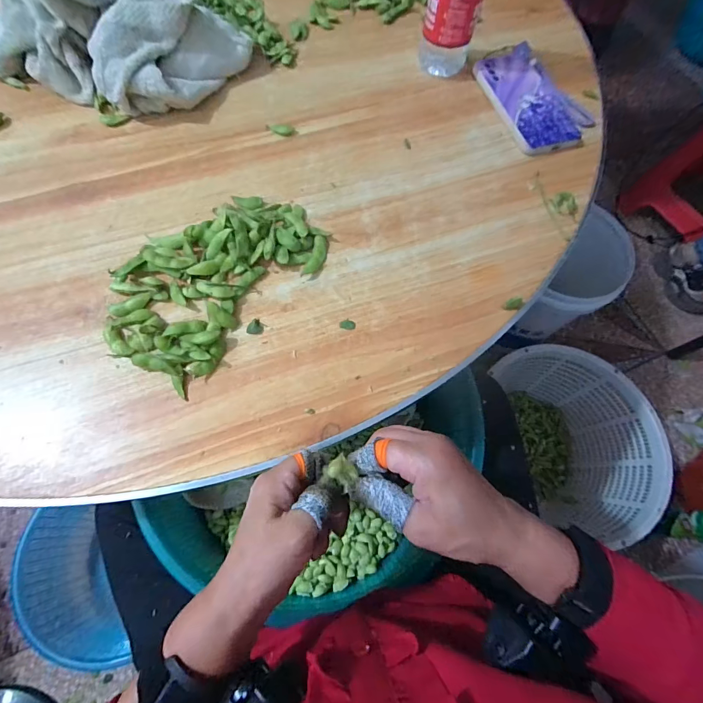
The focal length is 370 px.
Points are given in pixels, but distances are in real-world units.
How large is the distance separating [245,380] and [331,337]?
8.7cm

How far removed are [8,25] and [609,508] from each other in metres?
1.333

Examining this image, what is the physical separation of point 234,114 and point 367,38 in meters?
0.232

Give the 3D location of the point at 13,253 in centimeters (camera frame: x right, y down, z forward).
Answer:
(-33.3, -9.6, 36.2)

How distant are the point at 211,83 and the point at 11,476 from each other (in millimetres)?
464

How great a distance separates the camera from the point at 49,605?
0.856 metres

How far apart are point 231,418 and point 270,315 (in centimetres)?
10.1

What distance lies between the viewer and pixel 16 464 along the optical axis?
29.7 cm

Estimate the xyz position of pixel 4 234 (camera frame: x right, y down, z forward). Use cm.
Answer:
(-34.9, -11.8, 37.1)

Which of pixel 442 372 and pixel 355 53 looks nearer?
pixel 442 372

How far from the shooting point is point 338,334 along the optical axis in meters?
0.345

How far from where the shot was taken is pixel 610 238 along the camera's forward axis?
93.9 centimetres

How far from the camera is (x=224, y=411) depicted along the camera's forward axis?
31.5 centimetres

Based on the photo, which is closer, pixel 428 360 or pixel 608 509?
pixel 428 360

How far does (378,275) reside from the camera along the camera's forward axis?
37.0 centimetres

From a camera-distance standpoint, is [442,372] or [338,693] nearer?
[338,693]

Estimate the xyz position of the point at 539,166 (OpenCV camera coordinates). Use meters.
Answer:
(0.220, -0.216, 0.432)

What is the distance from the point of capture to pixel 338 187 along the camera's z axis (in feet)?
1.352

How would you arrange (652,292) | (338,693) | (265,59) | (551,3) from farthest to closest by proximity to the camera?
1. (652,292)
2. (551,3)
3. (265,59)
4. (338,693)

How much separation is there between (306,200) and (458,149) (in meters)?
0.196

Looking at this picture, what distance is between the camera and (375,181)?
1.363 ft

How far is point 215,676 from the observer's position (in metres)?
0.214

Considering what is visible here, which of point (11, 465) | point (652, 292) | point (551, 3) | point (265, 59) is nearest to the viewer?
point (11, 465)
